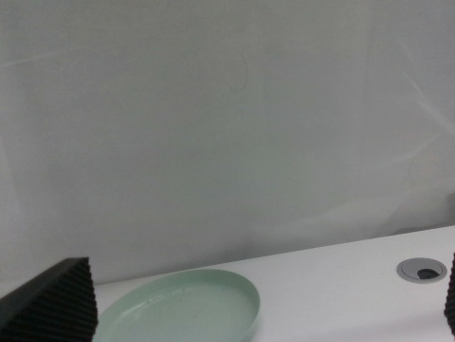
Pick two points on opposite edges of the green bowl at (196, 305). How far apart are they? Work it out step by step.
Actual size ~ 18.0 cm
Opposite edges: (111, 305), (259, 305)
Apparent size = 259 - 111 = 148 px
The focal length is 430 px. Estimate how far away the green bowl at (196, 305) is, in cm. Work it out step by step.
Depth = focal length * actual size / apparent size = 430 * 18.0 / 148 = 52.3 cm
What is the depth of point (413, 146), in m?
0.626
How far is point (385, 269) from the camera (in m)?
0.530
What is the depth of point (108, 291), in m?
0.587
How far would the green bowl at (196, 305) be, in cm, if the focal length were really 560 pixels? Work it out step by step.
Depth = focal length * actual size / apparent size = 560 * 18.0 / 148 = 68.1 cm
